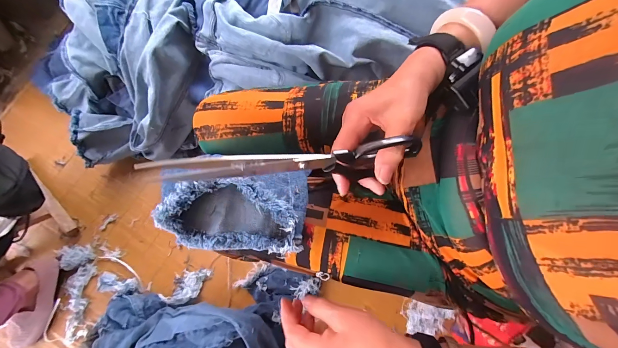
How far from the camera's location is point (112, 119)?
27.99 inches

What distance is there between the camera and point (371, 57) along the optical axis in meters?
0.55

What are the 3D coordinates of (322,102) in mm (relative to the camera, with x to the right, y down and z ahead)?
(17, -91, 343)

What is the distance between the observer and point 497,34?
0.23 metres

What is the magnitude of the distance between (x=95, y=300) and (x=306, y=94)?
80.4 centimetres

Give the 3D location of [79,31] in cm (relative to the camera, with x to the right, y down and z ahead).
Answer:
(-54.4, -33.9, 63.9)

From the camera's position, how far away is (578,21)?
6.63 inches

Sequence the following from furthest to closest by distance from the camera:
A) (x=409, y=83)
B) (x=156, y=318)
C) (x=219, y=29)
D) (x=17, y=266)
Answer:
(x=17, y=266)
(x=156, y=318)
(x=219, y=29)
(x=409, y=83)

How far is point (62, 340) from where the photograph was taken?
0.69 metres

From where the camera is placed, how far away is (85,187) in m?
0.79

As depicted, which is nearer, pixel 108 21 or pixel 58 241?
pixel 108 21

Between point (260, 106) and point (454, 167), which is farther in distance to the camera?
point (260, 106)

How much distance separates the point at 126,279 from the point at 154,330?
17.7 cm

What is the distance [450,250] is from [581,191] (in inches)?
6.66

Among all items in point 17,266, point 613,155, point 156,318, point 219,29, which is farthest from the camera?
point 17,266

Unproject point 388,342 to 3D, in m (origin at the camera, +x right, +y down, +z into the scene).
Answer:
(0.079, 0.167, 0.267)

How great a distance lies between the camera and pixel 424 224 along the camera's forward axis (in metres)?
0.32

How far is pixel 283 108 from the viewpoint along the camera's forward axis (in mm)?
334

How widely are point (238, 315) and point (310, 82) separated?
1.769 feet

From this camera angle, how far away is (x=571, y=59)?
16.8cm

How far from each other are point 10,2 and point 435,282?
1350mm

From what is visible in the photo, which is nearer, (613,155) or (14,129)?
(613,155)

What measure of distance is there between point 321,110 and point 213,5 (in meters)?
0.41
